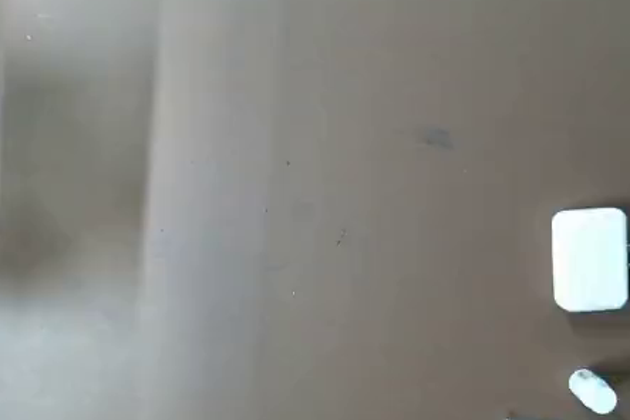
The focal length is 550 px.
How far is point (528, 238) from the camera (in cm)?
60.7
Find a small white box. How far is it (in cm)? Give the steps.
Pixel: (590, 251)
Edge pixels: (589, 208), (593, 311)
Span in pixels = sqrt((593 - 589)^2 + (311 - 208)^2) = 103 px
True span ≈ 10.8 cm
Distance from the camera = focal length * true span / span in pixels = 550 * 10.8 / 103 = 57.7 cm
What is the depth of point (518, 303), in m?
0.613
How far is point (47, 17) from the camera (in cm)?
57.2
